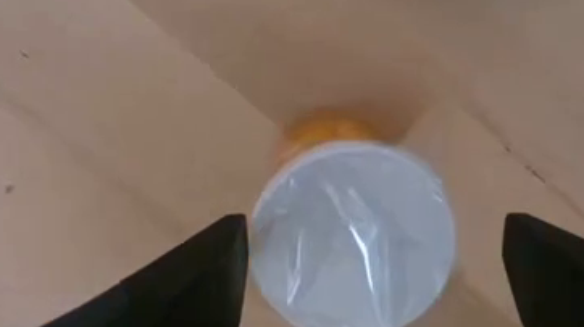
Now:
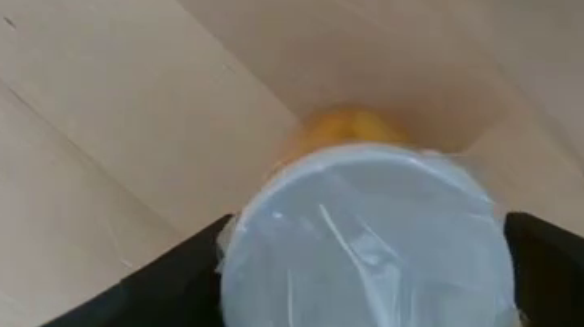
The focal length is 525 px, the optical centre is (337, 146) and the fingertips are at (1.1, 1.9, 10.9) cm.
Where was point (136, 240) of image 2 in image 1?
[145, 229]
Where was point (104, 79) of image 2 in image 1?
[106, 97]
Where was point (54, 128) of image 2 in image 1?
[65, 139]
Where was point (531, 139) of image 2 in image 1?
[460, 120]
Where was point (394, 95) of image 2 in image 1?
[347, 94]
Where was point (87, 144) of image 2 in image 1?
[96, 151]
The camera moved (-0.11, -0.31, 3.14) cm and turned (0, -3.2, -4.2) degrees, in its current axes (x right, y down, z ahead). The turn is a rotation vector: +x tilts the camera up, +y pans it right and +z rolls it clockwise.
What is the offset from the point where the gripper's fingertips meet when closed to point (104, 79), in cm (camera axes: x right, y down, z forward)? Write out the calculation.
Same point in image 1: (106, 97)
Lens distortion: small
With the camera's turn undone = (106, 97) rotated by (0, 3.2, 4.2) degrees = (144, 83)
Parallax in x = 144 − 104 = 40 px
Pixels from centre = 144 − 337 = -193 px
Depth = (focal length × move right − pixels from centre × move ahead) ÷ parallax = (525 × (-0.11) − (-193) × 3.14) ÷ 40 = (-57.75 − (-606.02)) ÷ 40 = 548.27 ÷ 40 = 13.7 cm
Right of the camera = (x − centre x) × depth ÷ focal length = (104 − 337) × 13.7 ÷ 525 = -6.1 cm
Down from the camera = (y − centre y) × depth ÷ focal length = (79 − 146) × 13.7 ÷ 525 = -1.7 cm
Offset = (right, down, depth) − fingertips = (-6.1, -1.7, 13.7) − (1.1, 1.9, 10.9) = (-7.2, -3.6, 2.8) cm
Would the fingertips close on that exact spot? no
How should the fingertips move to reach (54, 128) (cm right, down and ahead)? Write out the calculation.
Same point in image 1: (65, 139)
Lens distortion: small
With the camera's turn undone = (65, 139) rotated by (0, 3.2, 4.2) degrees = (102, 121)
Parallax in x = 102 − 54 = 48 px
Pixels from centre = 102 − 337 = -235 px
Depth = (focal length × move right − pixels from centre × move ahead) ÷ parallax = (525 × (-0.11) − (-235) × 3.14) ÷ 48 = (-57.75 − (-737.9)) ÷ 48 = 680.15 ÷ 48 = 14.2 cm
Right of the camera = (x − centre x) × depth ÷ focal length = (54 − 337) × 14.2 ÷ 525 = -7.7 cm
Down from the camera = (y − centre y) × depth ÷ focal length = (128 − 146) × 14.2 ÷ 525 = -0.5 cm
Offset = (right, down, depth) − fingertips = (-7.7, -0.5, 14.2) − (1.1, 1.9, 10.9) = (-8.8, -2.4, 3.3) cm
Would the fingertips close on that exact spot? no
